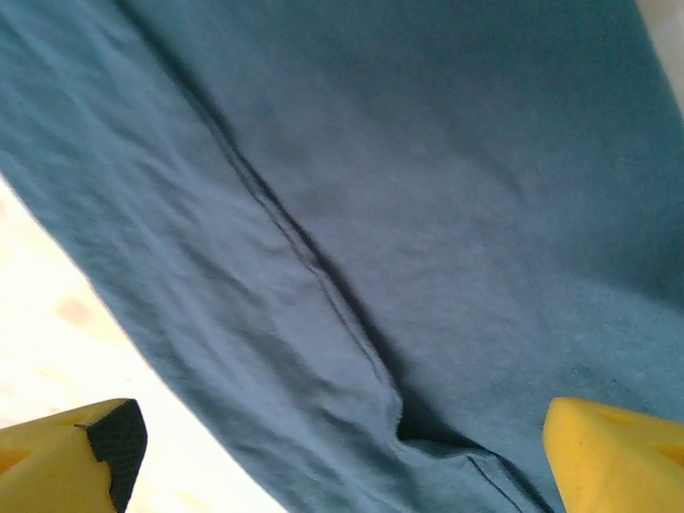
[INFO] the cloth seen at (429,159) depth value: 12.3 centimeters.
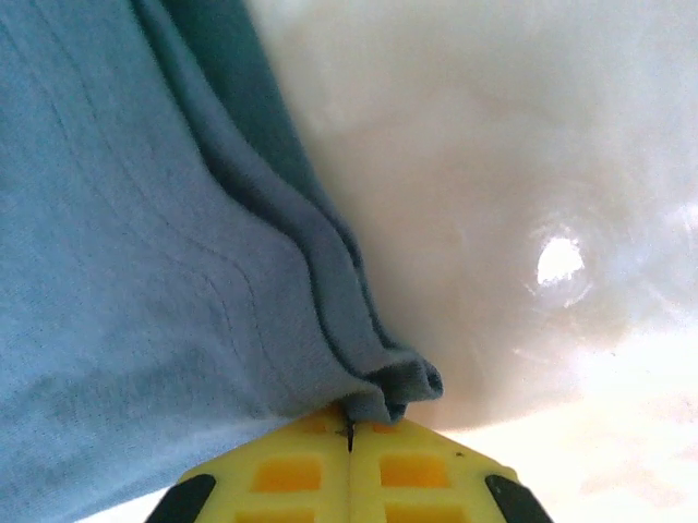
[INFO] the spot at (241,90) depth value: 6.6 centimeters.
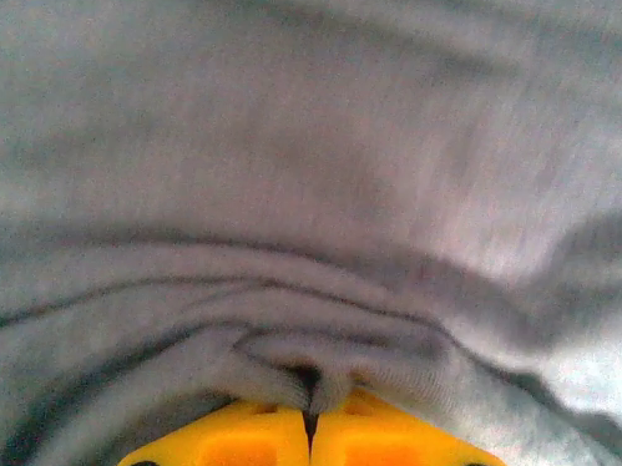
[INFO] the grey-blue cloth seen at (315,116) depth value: 7.0 centimeters.
